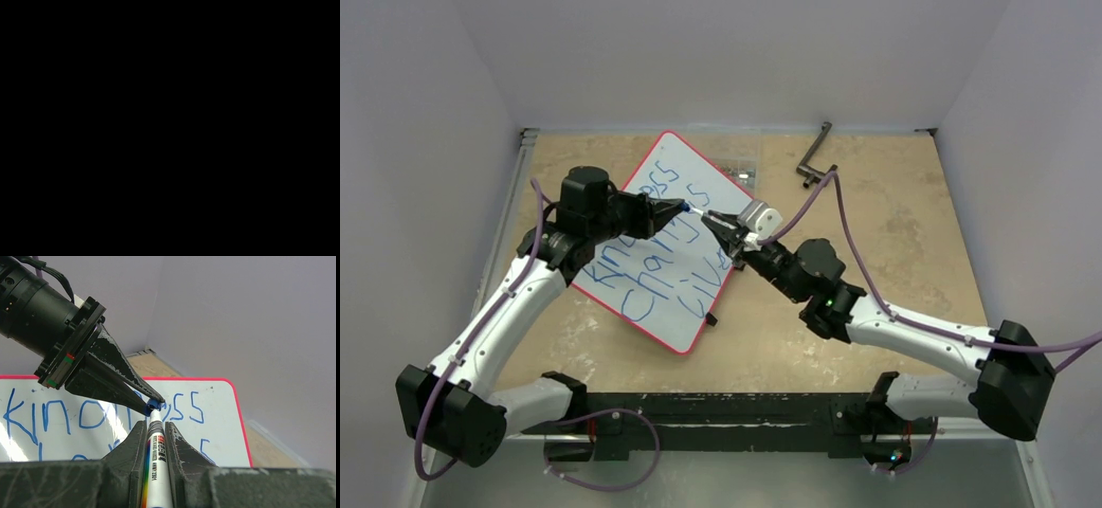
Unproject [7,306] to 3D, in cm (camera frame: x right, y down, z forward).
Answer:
(-12.1, -5.7, 17.6)

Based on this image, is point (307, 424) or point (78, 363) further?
point (307, 424)

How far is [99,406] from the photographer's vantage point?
36.1 cm

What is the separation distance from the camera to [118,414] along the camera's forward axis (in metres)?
0.367

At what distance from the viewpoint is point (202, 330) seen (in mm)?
740

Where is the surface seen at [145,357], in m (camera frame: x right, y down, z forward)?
(-0.080, -0.085, 0.848)

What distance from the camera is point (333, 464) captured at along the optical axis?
1.850ft

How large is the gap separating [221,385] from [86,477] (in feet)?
1.453

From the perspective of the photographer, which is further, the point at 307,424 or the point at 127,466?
the point at 307,424

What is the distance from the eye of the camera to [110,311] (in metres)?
0.747

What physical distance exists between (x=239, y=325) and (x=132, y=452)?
62.3cm

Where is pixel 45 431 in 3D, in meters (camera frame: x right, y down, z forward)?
(-0.169, 0.068, 0.320)

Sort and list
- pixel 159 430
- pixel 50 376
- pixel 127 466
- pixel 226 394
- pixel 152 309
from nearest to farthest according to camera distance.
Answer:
1. pixel 127 466
2. pixel 159 430
3. pixel 50 376
4. pixel 226 394
5. pixel 152 309

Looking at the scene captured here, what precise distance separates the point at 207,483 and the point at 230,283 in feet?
2.249

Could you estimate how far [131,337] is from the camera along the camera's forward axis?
86.4 cm

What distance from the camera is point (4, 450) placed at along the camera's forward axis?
0.967 ft

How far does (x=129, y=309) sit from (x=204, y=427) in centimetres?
53.1

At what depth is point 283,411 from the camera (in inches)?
24.44

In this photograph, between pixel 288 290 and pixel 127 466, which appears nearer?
pixel 127 466

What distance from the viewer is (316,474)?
3.6 cm

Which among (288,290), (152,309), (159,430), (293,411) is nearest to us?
(159,430)

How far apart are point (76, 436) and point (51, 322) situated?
7.73 inches

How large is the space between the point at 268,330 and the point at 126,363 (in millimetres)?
503
